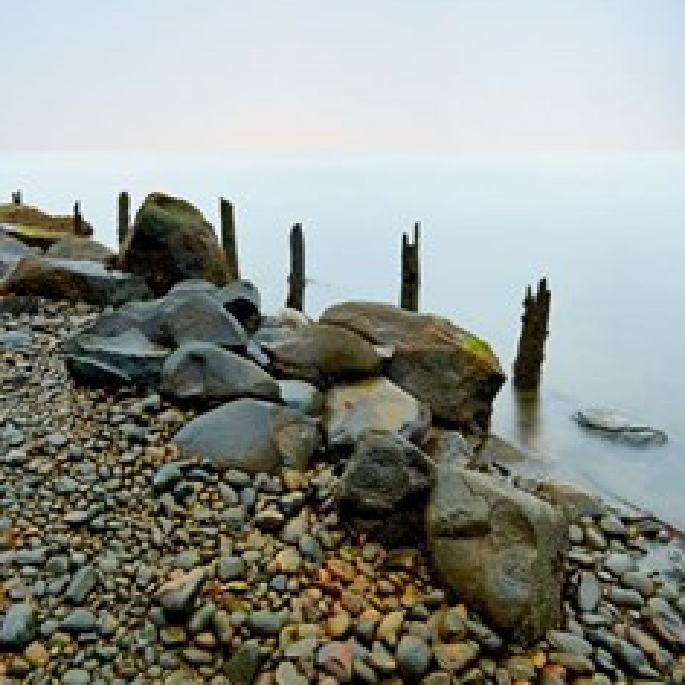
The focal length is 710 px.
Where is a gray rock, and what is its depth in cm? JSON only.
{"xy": [428, 358], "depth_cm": 341.6}
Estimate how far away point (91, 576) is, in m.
1.866
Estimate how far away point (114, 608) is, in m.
1.820
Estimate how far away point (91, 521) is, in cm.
200.7
